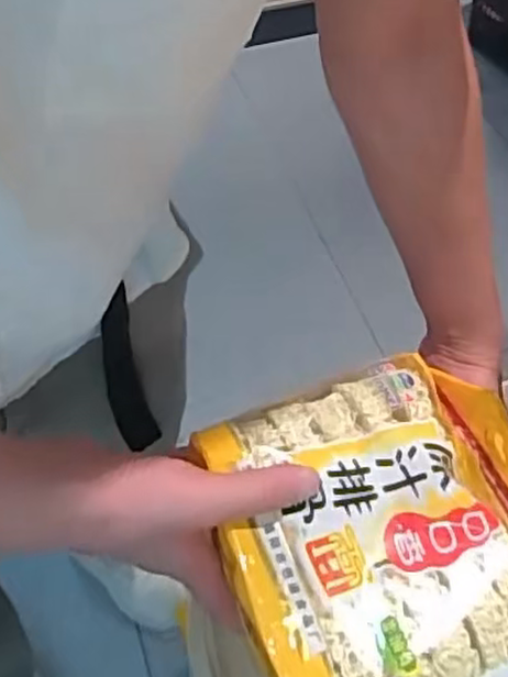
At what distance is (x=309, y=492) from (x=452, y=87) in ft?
0.858

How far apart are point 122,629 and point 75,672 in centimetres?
8.4

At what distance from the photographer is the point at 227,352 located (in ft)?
4.762

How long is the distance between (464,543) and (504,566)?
2.3cm

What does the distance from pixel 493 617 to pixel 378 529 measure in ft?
0.235

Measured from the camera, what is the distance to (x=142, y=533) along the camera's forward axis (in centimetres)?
40.7

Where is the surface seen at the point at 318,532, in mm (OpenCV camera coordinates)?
(37, 103, 435)

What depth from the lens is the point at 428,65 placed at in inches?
17.13

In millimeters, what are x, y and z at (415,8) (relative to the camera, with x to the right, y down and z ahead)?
(93, -191, 399)

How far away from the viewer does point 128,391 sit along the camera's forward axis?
25.36 inches

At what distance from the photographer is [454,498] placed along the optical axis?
17.22 inches

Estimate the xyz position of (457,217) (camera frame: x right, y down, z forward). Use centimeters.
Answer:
(14.5, -8.9, 51.6)

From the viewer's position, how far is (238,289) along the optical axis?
1472 mm

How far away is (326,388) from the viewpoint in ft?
4.748

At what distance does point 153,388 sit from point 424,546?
1.108 ft

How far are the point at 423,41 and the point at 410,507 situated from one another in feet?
0.894

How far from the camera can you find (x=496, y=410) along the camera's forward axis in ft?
1.583

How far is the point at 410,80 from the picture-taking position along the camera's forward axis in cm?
44.4
